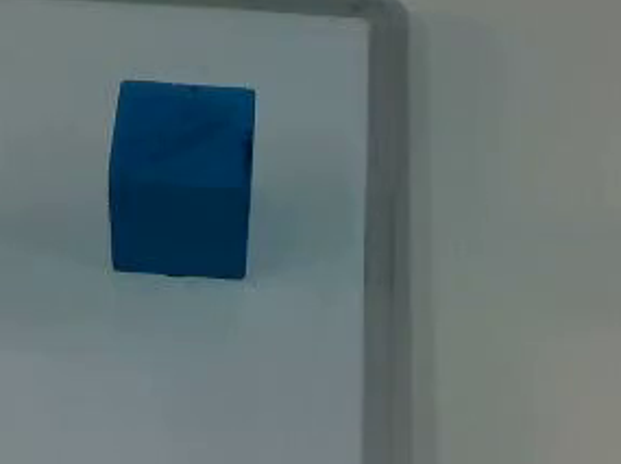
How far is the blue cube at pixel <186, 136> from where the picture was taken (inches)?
Depth: 17.9 in.
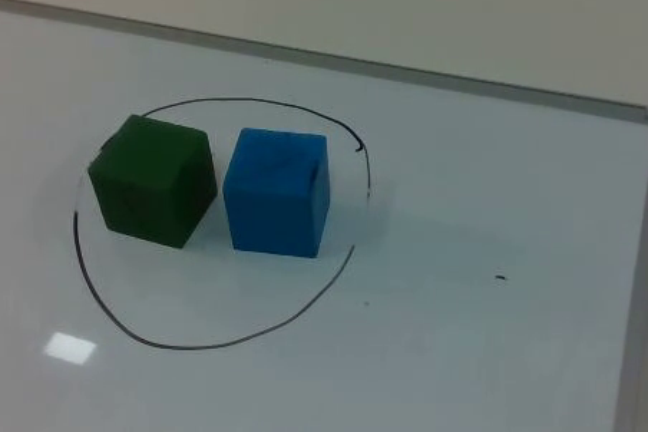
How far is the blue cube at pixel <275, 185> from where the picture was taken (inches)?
Depth: 18.0 in.
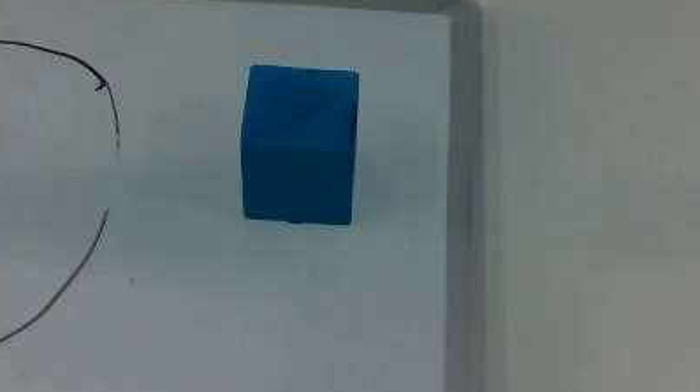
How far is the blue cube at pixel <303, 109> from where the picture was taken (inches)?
Depth: 17.9 in.
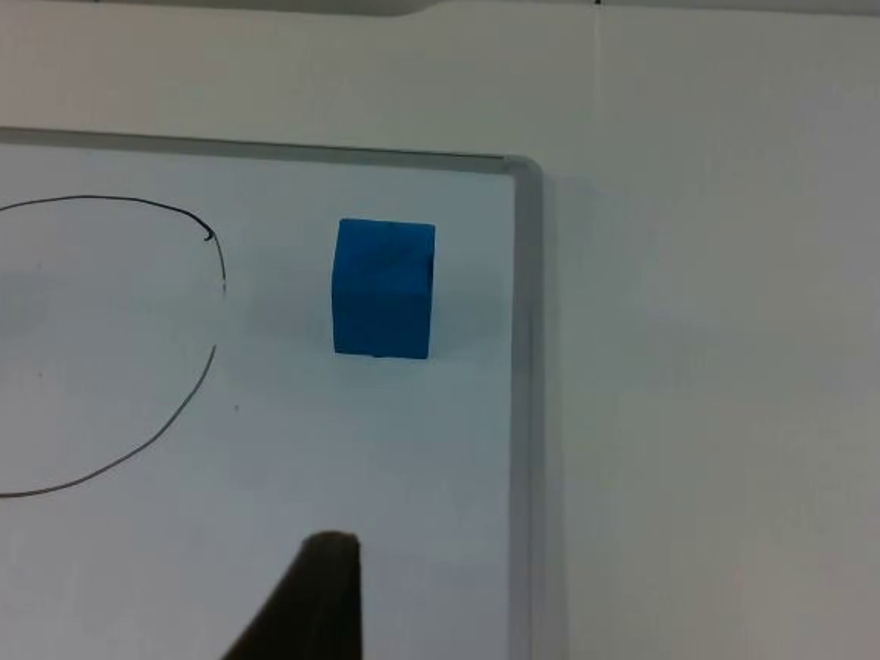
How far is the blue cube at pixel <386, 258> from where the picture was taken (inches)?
Depth: 17.9 in.
